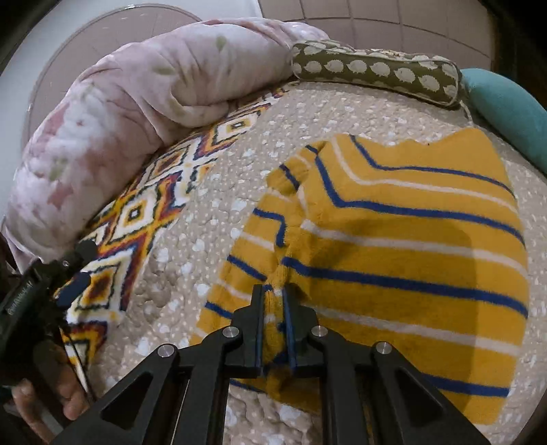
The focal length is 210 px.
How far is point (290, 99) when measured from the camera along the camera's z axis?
363 millimetres

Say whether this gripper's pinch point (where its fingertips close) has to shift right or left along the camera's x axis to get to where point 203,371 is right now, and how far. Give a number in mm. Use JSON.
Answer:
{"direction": "left", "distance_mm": 23}

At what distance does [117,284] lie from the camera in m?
0.201

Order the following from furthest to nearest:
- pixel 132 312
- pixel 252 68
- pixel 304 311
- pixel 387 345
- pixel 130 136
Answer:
pixel 252 68, pixel 130 136, pixel 132 312, pixel 304 311, pixel 387 345

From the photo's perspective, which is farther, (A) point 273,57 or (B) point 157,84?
(A) point 273,57

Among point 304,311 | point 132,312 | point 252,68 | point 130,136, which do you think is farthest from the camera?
point 252,68

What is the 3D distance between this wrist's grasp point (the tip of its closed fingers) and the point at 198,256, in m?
0.095

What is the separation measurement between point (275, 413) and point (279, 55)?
0.610 meters

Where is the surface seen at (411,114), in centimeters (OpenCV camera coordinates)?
(25.6, -21.7, 26.9)

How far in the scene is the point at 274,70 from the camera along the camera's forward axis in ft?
1.298

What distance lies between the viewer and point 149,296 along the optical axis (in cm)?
17.6

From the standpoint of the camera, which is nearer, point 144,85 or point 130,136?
point 144,85

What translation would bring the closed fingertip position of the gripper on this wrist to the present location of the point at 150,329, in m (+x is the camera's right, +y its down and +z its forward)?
(-0.110, 0.051, 0.025)

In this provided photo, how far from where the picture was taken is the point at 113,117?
0.236 meters

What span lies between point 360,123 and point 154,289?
1.144 feet

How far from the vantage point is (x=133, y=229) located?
24.9 cm

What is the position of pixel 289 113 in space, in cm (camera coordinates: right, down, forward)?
(3.3, -20.9, 32.2)

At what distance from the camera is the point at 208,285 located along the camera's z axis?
0.172 metres

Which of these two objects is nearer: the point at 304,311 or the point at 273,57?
the point at 304,311

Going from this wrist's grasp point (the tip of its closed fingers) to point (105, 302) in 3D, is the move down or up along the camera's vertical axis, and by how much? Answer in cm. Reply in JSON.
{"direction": "down", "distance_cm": 4.7}

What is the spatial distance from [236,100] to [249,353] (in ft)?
1.746

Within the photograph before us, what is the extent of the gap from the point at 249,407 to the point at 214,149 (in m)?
0.330

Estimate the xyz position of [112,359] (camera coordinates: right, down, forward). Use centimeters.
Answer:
(-15.4, 12.3, 13.3)

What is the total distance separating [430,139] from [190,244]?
35.6 cm

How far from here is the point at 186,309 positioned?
0.163m

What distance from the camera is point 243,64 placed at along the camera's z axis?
1.077ft

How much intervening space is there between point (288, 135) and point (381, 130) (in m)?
0.142
